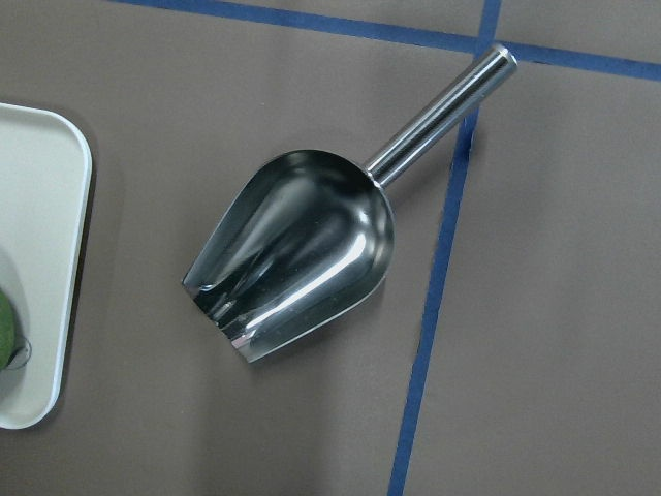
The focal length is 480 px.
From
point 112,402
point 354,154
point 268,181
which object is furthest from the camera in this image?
point 112,402

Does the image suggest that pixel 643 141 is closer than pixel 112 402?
Yes

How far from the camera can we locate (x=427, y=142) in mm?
248

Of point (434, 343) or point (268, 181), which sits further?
point (434, 343)

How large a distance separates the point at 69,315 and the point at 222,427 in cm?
12.2

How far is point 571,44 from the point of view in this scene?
0.278 meters

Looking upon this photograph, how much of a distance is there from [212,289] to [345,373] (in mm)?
99

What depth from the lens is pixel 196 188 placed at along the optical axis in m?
0.299

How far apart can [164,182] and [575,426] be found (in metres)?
0.297

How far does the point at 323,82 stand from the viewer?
28.8 cm

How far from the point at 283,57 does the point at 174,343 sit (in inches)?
7.60

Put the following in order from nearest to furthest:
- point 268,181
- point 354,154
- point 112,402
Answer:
point 268,181 → point 354,154 → point 112,402

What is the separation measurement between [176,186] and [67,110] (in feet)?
0.275

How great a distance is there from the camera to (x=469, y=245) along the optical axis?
0.954 ft

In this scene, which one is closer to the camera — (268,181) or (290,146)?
(268,181)

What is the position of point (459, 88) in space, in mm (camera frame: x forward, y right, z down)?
(238, 64, -79)

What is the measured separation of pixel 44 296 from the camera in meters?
0.303

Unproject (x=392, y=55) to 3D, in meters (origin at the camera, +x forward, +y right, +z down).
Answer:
(0.284, 0.037, -0.114)

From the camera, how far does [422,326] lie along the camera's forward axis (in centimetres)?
29.7

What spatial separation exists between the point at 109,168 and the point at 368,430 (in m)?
0.233

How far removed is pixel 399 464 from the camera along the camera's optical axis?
1.000ft

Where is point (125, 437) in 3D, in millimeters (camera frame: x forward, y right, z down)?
(316, -136, 127)

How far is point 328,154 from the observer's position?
0.254 meters
